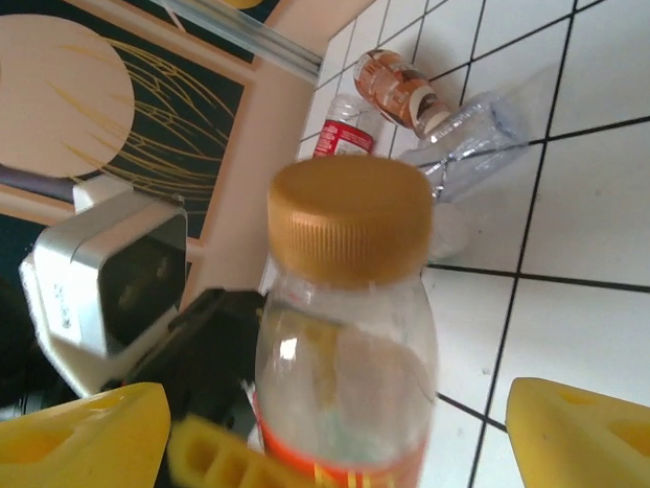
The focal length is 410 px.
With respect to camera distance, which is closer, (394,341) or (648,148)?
(394,341)

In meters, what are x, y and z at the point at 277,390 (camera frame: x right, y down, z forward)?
(-0.014, 0.042, 0.118)

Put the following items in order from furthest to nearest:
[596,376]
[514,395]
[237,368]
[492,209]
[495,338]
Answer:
[492,209] → [495,338] → [596,376] → [237,368] → [514,395]

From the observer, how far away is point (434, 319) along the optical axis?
342 mm

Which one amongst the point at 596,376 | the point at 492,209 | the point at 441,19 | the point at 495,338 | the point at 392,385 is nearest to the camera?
the point at 392,385

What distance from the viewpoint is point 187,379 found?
0.162 m

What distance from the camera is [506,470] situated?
251 millimetres

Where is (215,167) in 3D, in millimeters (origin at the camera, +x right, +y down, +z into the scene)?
(-202, -141, 768)

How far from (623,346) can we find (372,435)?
17.8 centimetres

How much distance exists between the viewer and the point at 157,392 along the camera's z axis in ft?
0.288

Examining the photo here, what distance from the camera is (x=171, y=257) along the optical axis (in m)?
0.155

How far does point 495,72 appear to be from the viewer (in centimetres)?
35.9

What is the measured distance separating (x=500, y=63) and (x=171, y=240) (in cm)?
33.4

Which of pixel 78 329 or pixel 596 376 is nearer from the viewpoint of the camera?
pixel 78 329

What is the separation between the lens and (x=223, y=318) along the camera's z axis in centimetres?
18.2

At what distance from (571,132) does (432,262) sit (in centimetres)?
14.6

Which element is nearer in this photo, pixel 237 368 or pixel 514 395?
pixel 514 395

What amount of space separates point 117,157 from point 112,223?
648 mm

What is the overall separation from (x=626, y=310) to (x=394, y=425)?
179 mm

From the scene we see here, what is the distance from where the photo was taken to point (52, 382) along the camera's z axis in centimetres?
18.1

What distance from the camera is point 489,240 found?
314 millimetres

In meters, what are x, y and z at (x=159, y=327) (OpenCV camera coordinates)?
(-0.066, 0.034, 0.165)

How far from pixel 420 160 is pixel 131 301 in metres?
0.342
